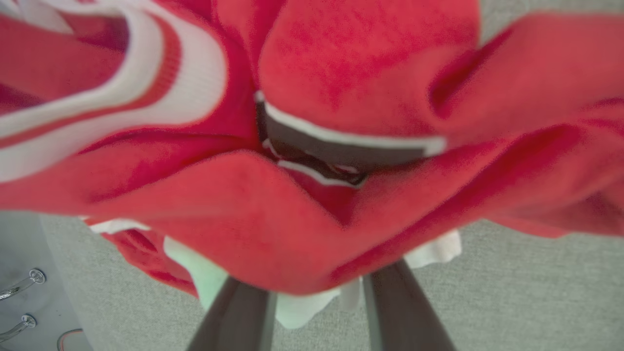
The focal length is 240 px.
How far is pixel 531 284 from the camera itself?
0.332ft
